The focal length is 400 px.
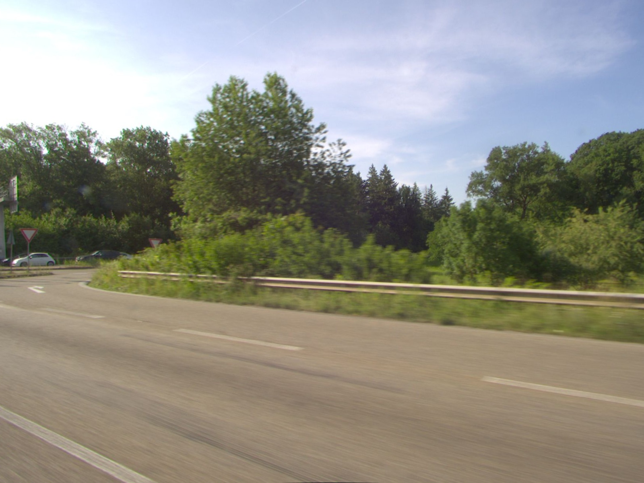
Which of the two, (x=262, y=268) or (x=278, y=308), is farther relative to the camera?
(x=262, y=268)

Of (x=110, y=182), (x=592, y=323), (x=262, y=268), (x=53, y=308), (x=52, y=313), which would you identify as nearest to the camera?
(x=592, y=323)

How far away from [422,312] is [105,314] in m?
7.83

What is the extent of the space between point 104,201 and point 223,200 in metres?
59.0

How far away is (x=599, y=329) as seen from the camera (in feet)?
23.5

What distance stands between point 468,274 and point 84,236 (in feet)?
173

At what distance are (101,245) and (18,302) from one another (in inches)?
2016

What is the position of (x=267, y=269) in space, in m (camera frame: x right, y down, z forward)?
(-2.05, 1.02, 15.03)

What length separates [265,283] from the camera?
42.0 ft

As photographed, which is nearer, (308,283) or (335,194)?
(308,283)

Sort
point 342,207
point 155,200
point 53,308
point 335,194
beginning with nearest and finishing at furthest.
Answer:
point 53,308 < point 342,207 < point 335,194 < point 155,200

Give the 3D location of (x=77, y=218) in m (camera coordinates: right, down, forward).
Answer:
(-36.64, -3.26, 60.18)

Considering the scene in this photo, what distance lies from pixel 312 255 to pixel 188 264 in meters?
4.88

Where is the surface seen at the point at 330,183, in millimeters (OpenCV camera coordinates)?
(500, -3153, 22420)

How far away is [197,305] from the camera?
39.0ft

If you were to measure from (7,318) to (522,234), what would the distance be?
35953 millimetres

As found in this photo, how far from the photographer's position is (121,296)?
48.4 ft

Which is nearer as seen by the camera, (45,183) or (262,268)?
(262,268)

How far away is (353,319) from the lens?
9.47 meters

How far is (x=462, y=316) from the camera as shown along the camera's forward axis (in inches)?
347

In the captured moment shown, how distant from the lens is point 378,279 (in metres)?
11.9

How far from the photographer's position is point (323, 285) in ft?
38.1

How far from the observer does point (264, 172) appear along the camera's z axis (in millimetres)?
20114
